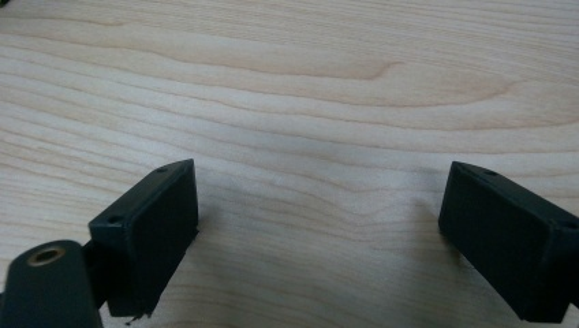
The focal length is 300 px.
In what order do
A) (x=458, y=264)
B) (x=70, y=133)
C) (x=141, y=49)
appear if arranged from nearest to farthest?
(x=458, y=264), (x=70, y=133), (x=141, y=49)

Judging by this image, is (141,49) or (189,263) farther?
(141,49)

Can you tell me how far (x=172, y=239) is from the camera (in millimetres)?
75

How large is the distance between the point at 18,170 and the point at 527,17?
23.8 cm

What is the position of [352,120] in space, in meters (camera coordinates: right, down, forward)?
(0.026, -0.017, 0.121)

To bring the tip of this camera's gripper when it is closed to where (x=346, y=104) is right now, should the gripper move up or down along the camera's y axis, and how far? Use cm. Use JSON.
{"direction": "up", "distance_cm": 3.1}

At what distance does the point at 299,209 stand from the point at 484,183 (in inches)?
2.18

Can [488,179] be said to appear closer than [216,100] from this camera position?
Yes

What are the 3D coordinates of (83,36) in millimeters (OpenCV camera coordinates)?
(-101, -63, 145)

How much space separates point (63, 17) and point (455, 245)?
0.205 m

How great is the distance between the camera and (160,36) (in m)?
0.145

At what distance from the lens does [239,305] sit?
0.090 metres

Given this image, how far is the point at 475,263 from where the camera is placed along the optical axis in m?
0.076

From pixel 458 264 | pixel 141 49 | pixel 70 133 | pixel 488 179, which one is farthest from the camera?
pixel 141 49

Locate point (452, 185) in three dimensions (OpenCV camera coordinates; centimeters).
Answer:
(4.6, 0.6, 8.4)

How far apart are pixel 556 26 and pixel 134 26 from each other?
0.686 ft

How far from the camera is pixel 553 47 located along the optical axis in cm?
13.9

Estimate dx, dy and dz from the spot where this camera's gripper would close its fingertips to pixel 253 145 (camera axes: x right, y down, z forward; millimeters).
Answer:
(-23, -14, 4)

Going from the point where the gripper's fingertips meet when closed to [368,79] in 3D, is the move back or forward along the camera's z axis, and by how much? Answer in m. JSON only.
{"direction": "forward", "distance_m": 0.018}

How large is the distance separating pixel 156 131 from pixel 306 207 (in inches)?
2.65

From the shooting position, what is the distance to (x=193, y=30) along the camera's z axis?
0.146 m

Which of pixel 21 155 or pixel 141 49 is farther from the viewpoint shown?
pixel 141 49

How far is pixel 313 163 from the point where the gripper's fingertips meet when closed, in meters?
0.007

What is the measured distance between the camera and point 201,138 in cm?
11.7

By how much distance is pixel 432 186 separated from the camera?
10.8cm

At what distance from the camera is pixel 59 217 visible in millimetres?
103
